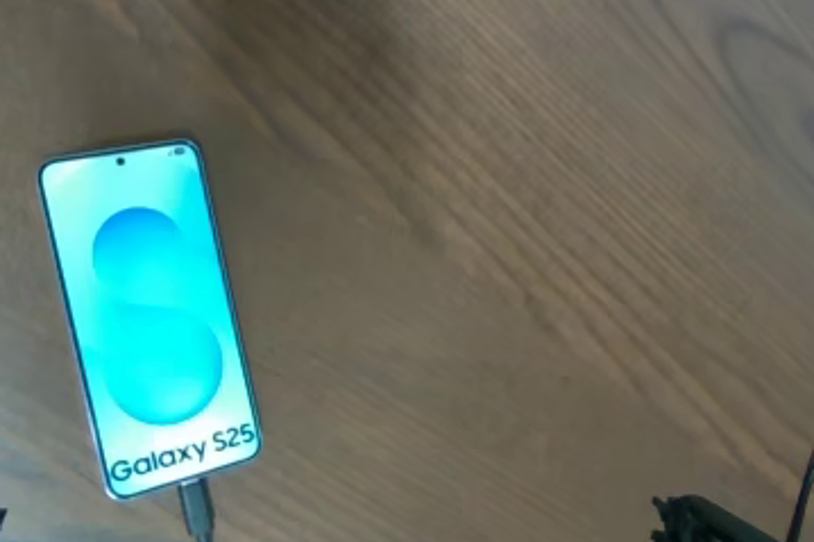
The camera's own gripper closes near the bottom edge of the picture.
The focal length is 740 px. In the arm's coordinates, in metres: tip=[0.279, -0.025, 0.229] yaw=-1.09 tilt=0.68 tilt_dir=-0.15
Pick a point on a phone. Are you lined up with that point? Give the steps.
Phone: pixel (123, 196)
Going straight down, the gripper lands at: (79, 394)
Gap right in the picture ≈ 0.014 m
Gap up in the picture ≈ 0.084 m
Picture right, in the arm's axes = (cos(yaw), sin(yaw)) = (cos(-1.09), sin(-1.09)) = (0.462, -0.887)
Picture up, in the arm's axes = (-sin(yaw), cos(yaw)) = (0.887, 0.462)
Move = gap right × picture right + gap up × picture up = 0.014 × (0.462, -0.887) + 0.084 × (0.887, 0.462) = (0.081, 0.026) m
New position = tip + move = (0.279, -0.025) + (0.081, 0.026) = (0.360, 0.001) m
Distance to move = √(0.081² + 0.026²) = 0.085 m
Lined up (within 0.02 m)? 0.085 ≥ 0.02, so no
